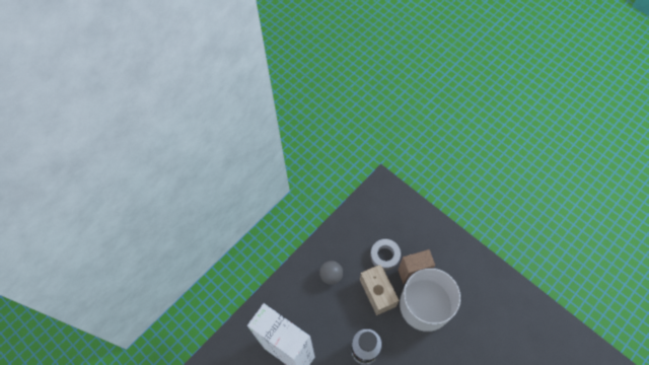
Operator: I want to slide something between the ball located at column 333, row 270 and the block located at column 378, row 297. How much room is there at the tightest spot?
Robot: 3.2 centimetres.
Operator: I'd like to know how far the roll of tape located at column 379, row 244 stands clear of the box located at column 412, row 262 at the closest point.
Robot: 0.8 centimetres.
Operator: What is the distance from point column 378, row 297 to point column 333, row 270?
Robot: 9.5 centimetres.
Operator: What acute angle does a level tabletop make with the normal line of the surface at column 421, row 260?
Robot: 90 deg.
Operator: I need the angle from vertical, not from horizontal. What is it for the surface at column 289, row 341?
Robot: 90 deg.
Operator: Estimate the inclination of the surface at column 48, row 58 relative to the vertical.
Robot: 0 deg.
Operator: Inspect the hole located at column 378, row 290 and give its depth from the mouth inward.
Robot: 1.5 centimetres.
